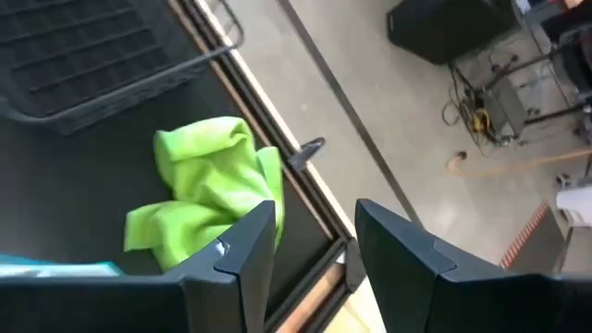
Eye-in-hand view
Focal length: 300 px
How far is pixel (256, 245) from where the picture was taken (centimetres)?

7.3

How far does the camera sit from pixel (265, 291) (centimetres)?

8.4

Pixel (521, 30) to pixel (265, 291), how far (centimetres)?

275.8

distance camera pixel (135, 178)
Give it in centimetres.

35.3

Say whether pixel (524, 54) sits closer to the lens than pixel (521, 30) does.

no

